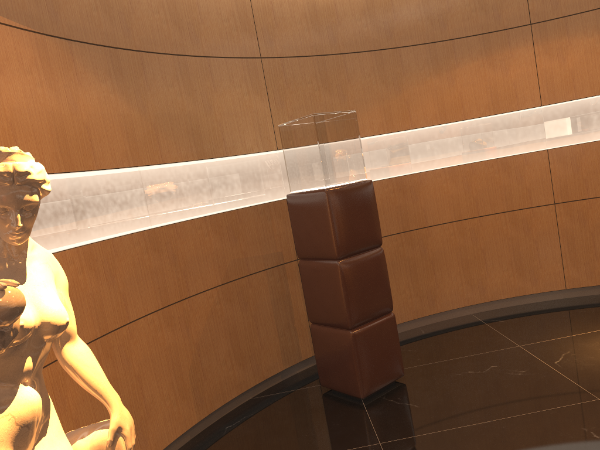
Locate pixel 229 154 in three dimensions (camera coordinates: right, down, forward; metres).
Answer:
(-0.53, -0.53, 3.94)

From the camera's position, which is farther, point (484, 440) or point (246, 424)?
point (246, 424)

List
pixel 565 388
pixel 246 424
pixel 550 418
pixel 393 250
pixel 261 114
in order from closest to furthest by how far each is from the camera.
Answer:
1. pixel 550 418
2. pixel 565 388
3. pixel 246 424
4. pixel 261 114
5. pixel 393 250

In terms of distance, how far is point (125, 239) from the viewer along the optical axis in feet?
10.3

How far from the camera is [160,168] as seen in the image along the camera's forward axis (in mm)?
3456

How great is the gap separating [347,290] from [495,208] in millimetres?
2186

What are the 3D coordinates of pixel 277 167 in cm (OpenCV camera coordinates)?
(-18, -47, 424)

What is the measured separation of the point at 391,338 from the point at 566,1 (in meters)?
3.44

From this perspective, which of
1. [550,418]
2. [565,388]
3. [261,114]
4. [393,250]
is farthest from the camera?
[393,250]

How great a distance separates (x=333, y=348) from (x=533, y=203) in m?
2.57

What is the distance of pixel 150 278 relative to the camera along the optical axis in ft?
10.8

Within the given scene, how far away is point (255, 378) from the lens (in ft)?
13.0

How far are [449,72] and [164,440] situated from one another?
12.7 feet

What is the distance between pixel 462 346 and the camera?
14.0 feet

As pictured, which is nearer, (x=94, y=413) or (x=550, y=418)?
(x=94, y=413)

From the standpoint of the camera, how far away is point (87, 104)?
300 centimetres

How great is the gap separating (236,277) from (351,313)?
0.94m

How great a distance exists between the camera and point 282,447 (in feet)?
10.4

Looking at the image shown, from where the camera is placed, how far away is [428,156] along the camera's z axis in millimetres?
4834

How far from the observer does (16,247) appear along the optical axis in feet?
5.01

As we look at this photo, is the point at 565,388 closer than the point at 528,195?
Yes

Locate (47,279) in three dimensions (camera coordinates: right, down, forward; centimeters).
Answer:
(-77, 17, 159)

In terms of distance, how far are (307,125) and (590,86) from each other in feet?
9.53
